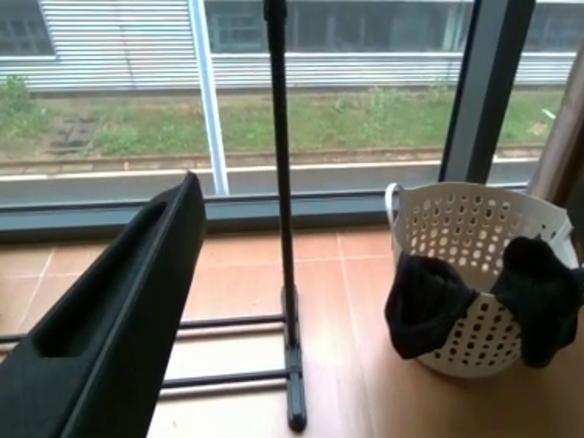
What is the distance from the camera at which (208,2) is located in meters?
1.169

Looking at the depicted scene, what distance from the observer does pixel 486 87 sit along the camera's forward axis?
1.153 m

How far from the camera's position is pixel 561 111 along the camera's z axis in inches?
43.35

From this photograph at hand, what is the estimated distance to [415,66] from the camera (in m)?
1.288

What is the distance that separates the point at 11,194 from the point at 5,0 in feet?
1.661

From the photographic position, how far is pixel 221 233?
1359mm

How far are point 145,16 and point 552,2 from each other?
956 millimetres

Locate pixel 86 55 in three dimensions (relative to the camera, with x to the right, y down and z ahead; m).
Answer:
(-0.468, -0.377, 1.215)

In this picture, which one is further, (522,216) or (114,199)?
(114,199)

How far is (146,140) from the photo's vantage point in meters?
1.352

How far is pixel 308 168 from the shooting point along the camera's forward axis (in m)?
1.440

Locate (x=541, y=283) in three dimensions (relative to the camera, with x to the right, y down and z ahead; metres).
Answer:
(0.386, 0.100, 0.738)

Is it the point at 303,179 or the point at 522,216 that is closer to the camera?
the point at 522,216

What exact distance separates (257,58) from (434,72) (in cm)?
46.4

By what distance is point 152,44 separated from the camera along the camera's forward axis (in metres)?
1.213

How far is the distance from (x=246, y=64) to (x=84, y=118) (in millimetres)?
421

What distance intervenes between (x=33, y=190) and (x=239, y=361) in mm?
777

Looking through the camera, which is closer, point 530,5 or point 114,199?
point 530,5

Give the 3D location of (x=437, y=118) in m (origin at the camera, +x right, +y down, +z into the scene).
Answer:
(0.412, -0.284, 1.388)

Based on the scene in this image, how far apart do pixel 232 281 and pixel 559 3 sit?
1.038 meters

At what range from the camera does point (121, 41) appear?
1205 mm
